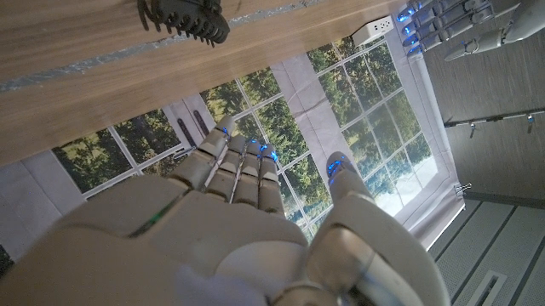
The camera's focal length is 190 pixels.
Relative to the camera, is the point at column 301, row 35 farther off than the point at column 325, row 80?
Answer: No.
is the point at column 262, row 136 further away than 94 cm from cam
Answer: No.
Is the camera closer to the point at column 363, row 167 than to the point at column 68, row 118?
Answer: No.
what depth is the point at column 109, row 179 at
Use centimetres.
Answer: Approximately 44.4 cm.
